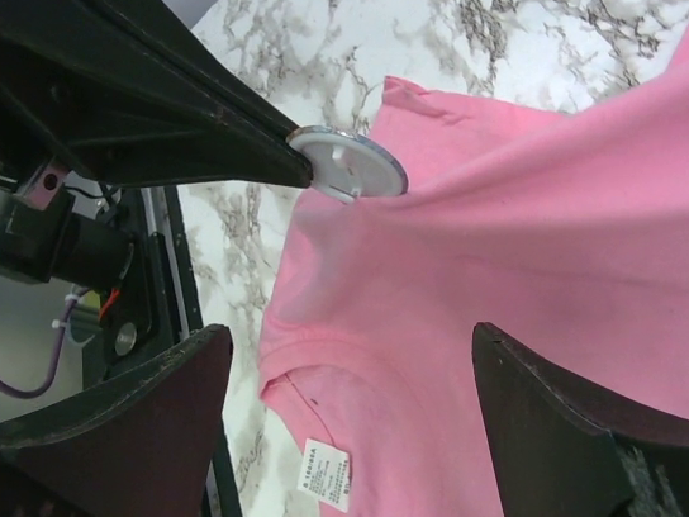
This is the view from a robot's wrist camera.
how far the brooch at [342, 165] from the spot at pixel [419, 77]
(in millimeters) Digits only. 221
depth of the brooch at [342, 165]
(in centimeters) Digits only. 16.2
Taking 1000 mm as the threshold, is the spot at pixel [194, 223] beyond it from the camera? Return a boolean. False
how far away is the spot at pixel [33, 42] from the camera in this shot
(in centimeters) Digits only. 12.8
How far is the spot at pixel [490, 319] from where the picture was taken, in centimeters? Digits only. 26.0
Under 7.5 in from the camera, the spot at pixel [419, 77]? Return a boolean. False
